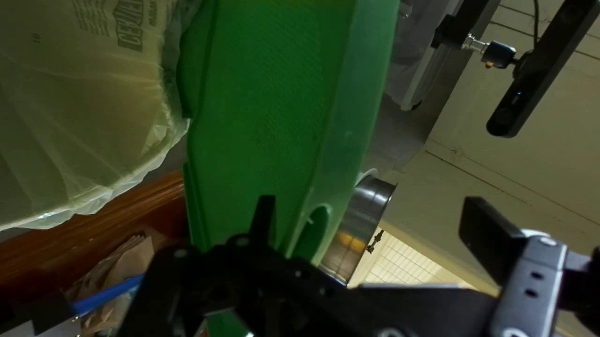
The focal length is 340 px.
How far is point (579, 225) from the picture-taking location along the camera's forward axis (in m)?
1.046

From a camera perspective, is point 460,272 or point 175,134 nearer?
point 175,134

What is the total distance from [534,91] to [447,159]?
84.2 cm

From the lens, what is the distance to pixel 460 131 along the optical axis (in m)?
1.137

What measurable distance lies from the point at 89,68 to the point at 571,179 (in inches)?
48.24

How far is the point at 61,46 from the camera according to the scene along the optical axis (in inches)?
10.18

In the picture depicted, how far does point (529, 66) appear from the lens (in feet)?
1.275

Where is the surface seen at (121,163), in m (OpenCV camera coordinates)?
(-0.151, -0.005, 0.286)

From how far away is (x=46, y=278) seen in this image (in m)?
0.366

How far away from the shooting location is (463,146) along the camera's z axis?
3.770 ft

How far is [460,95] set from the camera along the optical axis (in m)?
1.099

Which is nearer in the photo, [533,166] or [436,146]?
[533,166]

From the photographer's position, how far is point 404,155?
112.7 centimetres

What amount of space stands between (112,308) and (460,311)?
431mm

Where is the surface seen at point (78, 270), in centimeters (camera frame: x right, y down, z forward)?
(-25.7, 11.5, 39.6)

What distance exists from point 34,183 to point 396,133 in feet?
3.670

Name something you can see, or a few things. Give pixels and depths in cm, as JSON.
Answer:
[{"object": "grey metal plate", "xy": [529, 309], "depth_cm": 7.8}]
